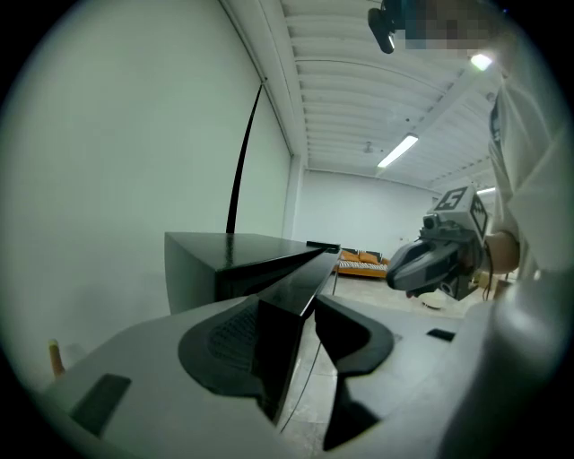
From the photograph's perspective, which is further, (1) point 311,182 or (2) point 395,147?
(1) point 311,182

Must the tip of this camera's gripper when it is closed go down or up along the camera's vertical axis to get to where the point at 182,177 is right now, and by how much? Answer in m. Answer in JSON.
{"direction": "up", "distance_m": 0.317}

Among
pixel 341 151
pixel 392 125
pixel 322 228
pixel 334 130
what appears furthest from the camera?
pixel 322 228

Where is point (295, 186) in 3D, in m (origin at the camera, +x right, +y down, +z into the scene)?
(0.199, -0.920, 2.771)

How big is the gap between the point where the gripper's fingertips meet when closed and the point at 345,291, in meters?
2.75

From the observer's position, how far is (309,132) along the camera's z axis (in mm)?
2313

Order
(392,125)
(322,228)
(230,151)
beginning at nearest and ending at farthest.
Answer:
(230,151) < (392,125) < (322,228)

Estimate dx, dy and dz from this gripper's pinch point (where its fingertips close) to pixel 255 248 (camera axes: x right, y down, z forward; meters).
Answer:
(-0.073, -0.012, 0.171)

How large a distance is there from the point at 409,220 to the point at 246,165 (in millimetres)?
4603

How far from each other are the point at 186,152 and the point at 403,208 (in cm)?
484.8

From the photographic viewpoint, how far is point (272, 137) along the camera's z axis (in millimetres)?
1566

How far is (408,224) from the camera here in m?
3.25

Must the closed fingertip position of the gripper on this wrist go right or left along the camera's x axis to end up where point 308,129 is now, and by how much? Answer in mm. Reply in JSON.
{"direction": "right", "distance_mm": 414}

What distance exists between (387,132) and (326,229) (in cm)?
269.0

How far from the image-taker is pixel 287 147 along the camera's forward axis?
2.38m

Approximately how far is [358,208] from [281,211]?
2367 mm

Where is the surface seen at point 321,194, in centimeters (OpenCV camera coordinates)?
(101.2, -101.5, 372.8)

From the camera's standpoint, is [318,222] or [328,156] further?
[318,222]

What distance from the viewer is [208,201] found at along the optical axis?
2.557ft

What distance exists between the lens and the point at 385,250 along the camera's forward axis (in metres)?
3.41

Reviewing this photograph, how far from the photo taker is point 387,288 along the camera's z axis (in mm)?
2489

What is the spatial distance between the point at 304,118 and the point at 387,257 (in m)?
4.10

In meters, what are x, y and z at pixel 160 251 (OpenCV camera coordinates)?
(-0.582, 0.103, 0.494)

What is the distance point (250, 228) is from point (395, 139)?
3003mm

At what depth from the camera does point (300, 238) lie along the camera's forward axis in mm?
3836

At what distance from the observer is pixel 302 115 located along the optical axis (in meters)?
1.82

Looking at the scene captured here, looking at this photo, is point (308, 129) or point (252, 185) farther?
point (308, 129)
